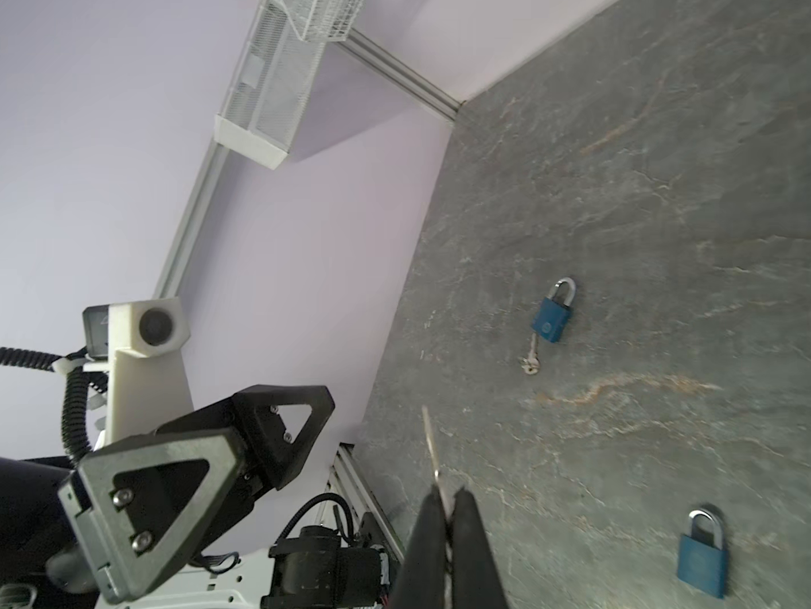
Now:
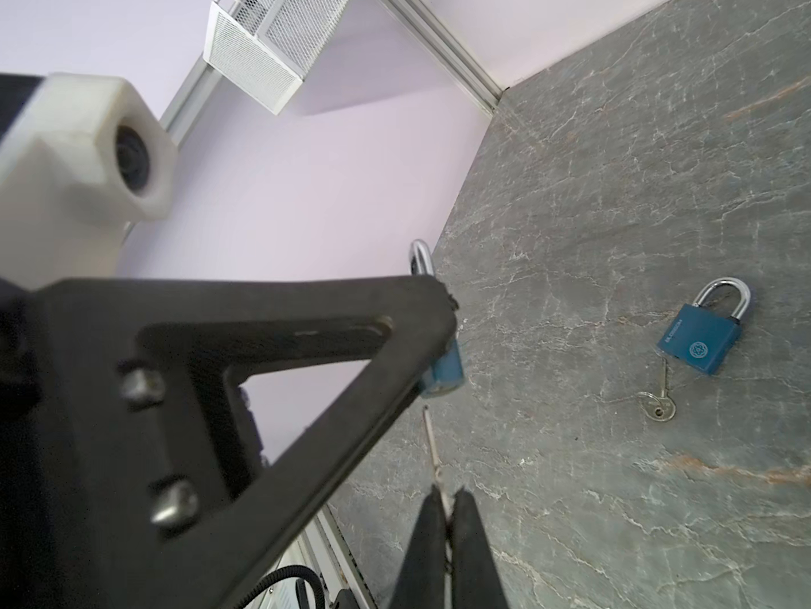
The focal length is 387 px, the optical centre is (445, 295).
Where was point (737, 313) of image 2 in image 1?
[567, 302]
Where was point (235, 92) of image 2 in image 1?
[242, 157]
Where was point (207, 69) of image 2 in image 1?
[219, 145]
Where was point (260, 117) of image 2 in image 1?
[265, 170]
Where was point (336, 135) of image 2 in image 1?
[323, 173]
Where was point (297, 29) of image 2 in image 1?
[278, 116]
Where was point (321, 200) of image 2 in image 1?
[319, 227]
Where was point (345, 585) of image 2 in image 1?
[367, 509]
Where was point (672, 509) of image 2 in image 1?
[533, 427]
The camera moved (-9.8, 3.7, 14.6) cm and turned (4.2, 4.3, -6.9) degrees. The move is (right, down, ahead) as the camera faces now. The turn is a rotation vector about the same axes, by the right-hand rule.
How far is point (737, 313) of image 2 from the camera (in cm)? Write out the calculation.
In image 1: (567, 302)
Lens distortion: small
Corrected for the turn = (567, 302) rotated by (-4.2, -4.3, 6.9) degrees = (533, 343)
Shift in x = 533 − 737 = -204 px
Pixels from centre = 533 − 445 = 88 px
Depth = (focal length × move right − pixels from centre × move ahead) / shift = (387 × (-9.8) − 88 × 14.6) / (-204) = (-3792.6 − 1284.8) / (-204) = -5077.4 / (-204) = 24.9 cm
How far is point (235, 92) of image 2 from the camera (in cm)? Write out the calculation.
In image 1: (242, 157)
Lens distortion: small, but non-square pixels can throw off triangulation
Depth by eye ≈ 53.9 cm
